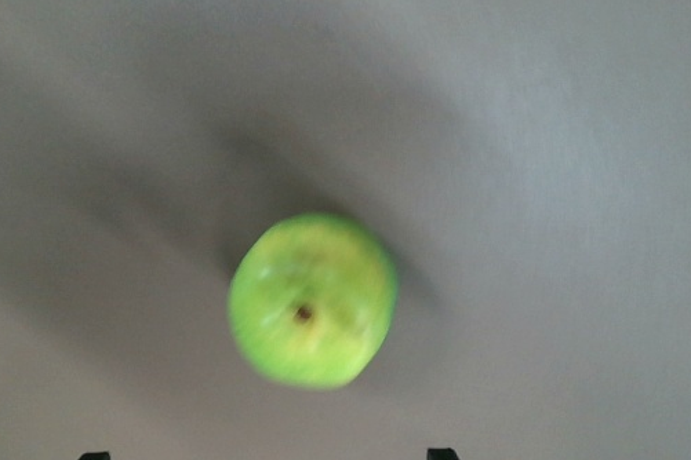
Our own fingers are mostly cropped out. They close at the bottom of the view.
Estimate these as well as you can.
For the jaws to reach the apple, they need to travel 1 cm to the right, 4 cm up and 6 cm forward.
